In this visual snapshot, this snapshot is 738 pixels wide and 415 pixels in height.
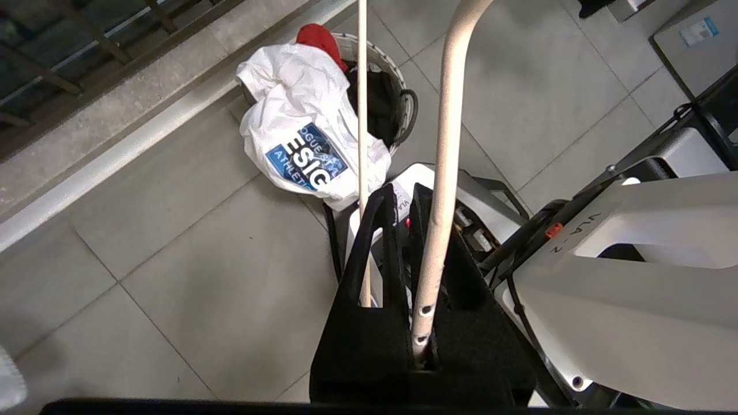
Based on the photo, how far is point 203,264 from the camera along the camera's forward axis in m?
1.198

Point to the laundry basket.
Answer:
(407, 109)

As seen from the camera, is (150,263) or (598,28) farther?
(598,28)

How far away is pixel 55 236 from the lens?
112.6 centimetres

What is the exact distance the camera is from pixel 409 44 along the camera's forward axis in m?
1.299

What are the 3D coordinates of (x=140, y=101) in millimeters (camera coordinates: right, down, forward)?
(-558, -270, 923)

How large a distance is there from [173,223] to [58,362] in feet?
1.742

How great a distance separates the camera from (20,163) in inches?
34.66

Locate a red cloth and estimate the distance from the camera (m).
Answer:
(316,37), 0.881 m

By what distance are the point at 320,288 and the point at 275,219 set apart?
27.3 cm

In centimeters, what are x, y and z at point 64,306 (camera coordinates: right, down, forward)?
(-91.5, 29.0, 113.2)

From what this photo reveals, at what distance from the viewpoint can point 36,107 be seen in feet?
2.752

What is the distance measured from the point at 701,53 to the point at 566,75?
43.7 centimetres

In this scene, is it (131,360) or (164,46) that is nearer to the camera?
(164,46)

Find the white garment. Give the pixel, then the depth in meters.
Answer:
(300,133), 0.866 meters

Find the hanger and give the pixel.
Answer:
(446,161)

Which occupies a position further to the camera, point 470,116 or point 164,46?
point 470,116

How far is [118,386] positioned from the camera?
115.8 centimetres

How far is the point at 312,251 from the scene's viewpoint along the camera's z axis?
1256mm

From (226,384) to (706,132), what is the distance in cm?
132.5

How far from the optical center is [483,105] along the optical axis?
1.330m
